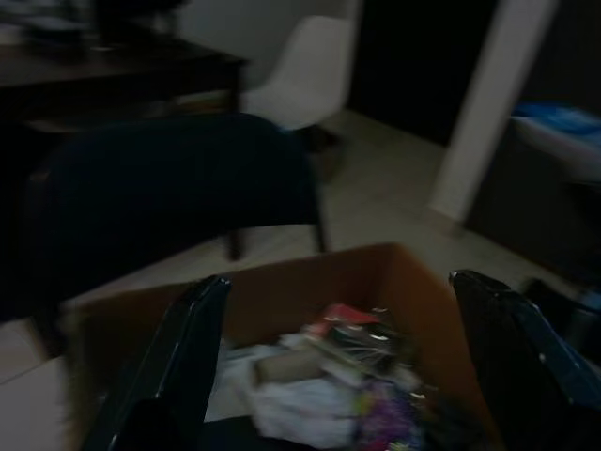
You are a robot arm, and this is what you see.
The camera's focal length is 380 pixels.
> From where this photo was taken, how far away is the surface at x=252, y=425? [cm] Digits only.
46.2
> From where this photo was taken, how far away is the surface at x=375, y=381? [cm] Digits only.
51.7
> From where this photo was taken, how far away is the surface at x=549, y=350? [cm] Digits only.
7.2
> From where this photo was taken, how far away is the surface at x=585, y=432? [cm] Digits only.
6.5
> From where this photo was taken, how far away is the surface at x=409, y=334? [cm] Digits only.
62.4
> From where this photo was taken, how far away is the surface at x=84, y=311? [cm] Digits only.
46.2
